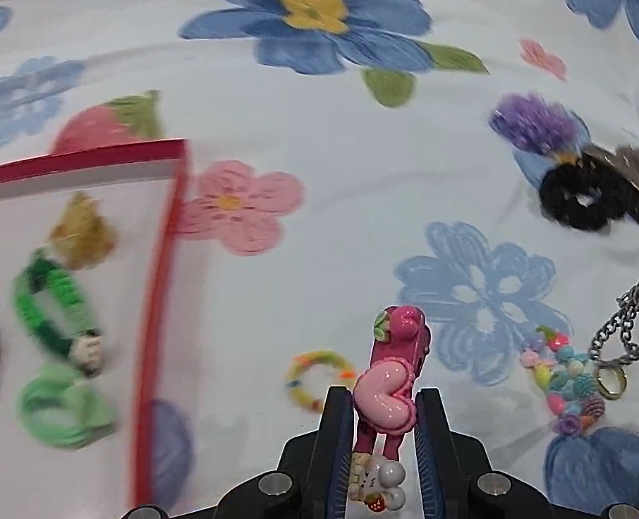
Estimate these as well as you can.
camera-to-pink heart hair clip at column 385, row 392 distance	113 mm
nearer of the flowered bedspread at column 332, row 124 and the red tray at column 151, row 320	the red tray
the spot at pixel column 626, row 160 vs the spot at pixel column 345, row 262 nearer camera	the spot at pixel column 345, row 262
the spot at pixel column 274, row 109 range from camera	326 mm
